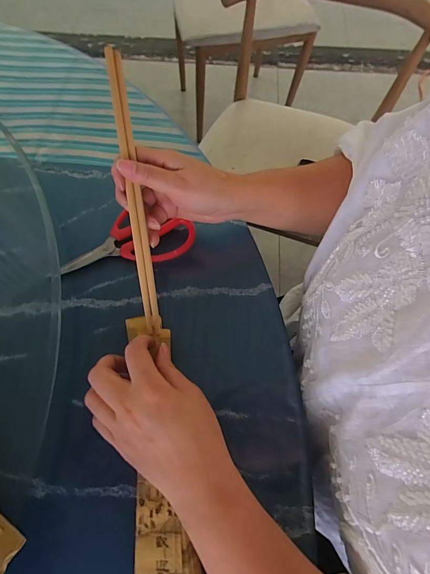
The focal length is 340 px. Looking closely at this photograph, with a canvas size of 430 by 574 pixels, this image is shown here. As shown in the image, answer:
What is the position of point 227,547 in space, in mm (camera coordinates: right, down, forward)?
(7, 166, 219)

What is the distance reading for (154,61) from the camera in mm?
1840

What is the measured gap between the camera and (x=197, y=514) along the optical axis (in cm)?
23.0

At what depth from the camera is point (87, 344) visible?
1.120 feet

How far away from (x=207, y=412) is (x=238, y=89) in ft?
3.48

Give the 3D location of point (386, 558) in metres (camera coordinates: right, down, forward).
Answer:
(0.102, 0.162, 0.210)

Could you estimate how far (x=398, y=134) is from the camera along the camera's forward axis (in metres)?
0.24

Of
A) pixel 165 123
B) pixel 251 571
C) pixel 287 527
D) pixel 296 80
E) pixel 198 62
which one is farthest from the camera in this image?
pixel 296 80

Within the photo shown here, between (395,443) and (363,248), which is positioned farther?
(363,248)

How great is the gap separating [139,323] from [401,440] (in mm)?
231

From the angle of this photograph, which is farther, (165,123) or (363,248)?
(165,123)

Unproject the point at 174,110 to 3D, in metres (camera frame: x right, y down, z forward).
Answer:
(-0.198, -0.860, 1.624)

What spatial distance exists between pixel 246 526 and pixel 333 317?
0.16m

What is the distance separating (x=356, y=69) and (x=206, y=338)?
1.91m

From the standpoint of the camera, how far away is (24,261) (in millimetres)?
506

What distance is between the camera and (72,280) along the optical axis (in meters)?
0.36

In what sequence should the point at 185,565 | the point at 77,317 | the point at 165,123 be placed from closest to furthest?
the point at 185,565 < the point at 77,317 < the point at 165,123

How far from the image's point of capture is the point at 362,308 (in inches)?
10.01

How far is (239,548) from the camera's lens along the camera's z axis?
0.22 metres

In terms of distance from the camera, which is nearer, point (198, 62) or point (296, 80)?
point (198, 62)

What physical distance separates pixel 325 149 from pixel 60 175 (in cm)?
71.4

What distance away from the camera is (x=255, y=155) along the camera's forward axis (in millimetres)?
887

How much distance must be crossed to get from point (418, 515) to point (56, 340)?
0.32 m
